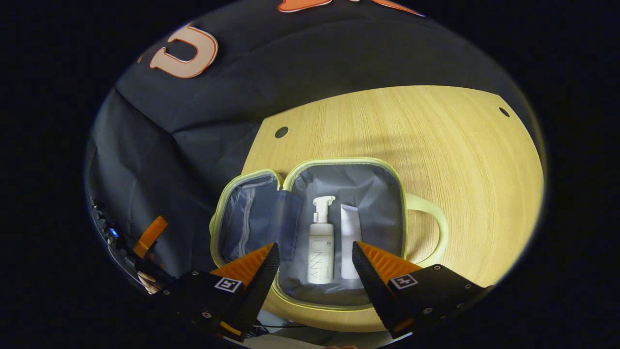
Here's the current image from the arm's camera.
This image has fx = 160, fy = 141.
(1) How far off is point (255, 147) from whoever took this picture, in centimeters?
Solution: The distance between the lens and point (255, 147) is 55.5 centimeters.
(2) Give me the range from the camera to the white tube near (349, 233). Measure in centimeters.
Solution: From the lens, the white tube near (349, 233) is about 24.1 centimeters away.
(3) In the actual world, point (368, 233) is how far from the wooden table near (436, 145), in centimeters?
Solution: The direct distance between point (368, 233) and the wooden table near (436, 145) works out to 27.8 centimeters.
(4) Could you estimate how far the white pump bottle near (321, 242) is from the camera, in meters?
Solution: Measured from the camera, the white pump bottle near (321, 242) is 0.238 meters away.
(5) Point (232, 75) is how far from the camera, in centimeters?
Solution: The z-distance from the camera to point (232, 75) is 31.5 centimeters.
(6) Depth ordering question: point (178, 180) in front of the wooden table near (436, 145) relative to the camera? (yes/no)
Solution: No.
